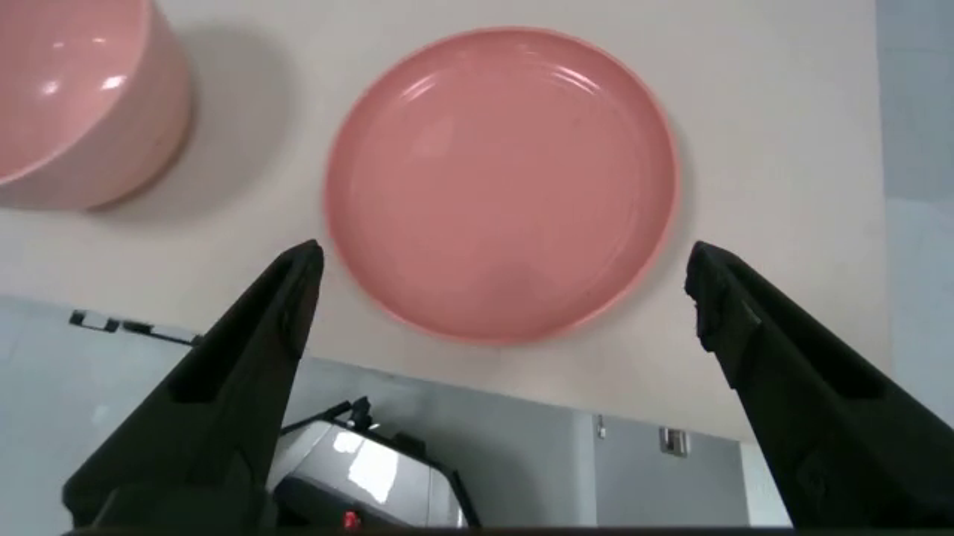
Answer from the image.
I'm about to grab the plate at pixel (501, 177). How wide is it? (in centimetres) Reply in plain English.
For the plate at pixel (501, 177), the width is 17.0 cm.

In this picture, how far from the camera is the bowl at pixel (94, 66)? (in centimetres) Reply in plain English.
The z-distance from the camera to the bowl at pixel (94, 66) is 29.8 cm.

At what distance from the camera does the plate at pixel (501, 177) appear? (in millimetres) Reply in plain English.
From the lens, the plate at pixel (501, 177) is about 263 mm away.

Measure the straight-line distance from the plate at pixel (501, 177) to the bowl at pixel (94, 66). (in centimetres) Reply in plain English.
The vector from the plate at pixel (501, 177) to the bowl at pixel (94, 66) has a length of 26.1 cm.

